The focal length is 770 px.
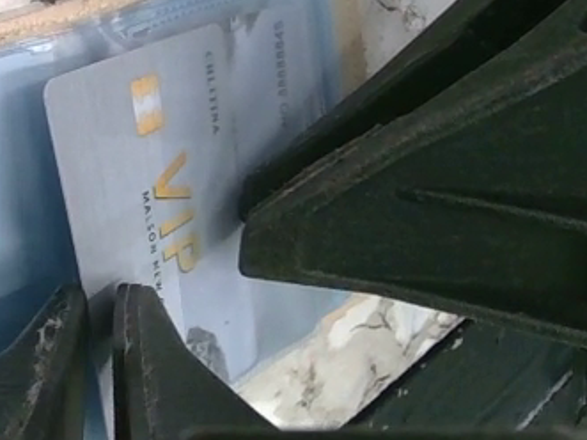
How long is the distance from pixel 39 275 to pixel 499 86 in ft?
0.299

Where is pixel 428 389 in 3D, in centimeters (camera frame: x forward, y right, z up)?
(28.4, 4.5, -5.9)

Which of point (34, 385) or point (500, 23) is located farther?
point (500, 23)

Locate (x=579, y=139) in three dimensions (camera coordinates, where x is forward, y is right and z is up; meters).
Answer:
(0.147, 0.049, 0.014)

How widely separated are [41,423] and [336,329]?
16.2 centimetres

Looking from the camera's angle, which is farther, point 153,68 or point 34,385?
point 153,68

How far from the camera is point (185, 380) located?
0.307ft

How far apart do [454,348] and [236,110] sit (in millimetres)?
153

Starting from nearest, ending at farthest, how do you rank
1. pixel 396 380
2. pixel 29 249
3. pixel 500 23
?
pixel 29 249, pixel 500 23, pixel 396 380

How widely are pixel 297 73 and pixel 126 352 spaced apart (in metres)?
0.107

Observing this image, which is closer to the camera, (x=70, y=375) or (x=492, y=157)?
(x=70, y=375)

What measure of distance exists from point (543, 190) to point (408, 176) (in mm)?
24

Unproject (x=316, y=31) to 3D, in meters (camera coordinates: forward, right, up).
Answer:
(0.199, 0.005, 0.048)

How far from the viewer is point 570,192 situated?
0.152 meters

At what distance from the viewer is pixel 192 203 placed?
0.170 m

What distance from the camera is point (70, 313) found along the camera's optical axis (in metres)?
0.121

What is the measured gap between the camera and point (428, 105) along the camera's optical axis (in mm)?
148

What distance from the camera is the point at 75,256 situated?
0.475ft

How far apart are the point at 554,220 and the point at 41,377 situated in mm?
98

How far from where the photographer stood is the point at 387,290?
0.526 ft

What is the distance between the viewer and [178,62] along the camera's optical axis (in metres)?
0.162

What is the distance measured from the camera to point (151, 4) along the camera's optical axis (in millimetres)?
158

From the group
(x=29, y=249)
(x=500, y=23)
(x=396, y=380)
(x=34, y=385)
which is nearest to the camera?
(x=34, y=385)
